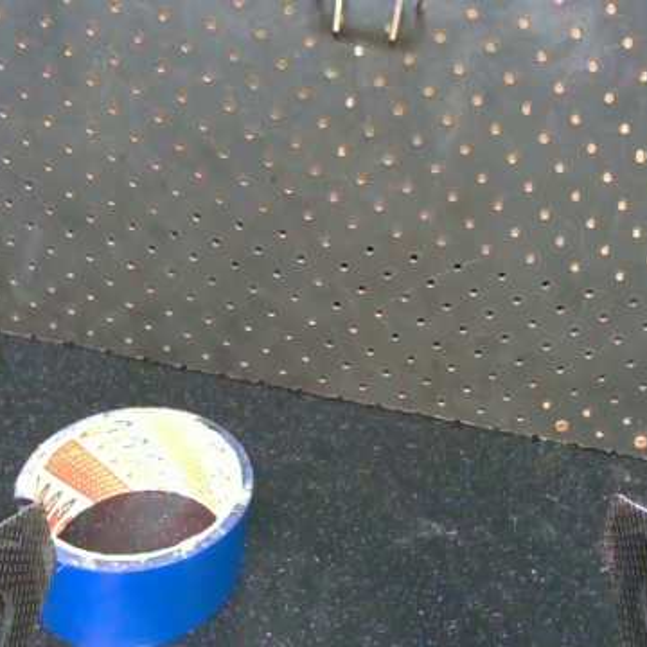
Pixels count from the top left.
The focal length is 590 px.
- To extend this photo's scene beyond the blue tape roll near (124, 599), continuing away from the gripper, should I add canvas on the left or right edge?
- Left.
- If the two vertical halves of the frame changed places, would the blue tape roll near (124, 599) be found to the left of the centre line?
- No.
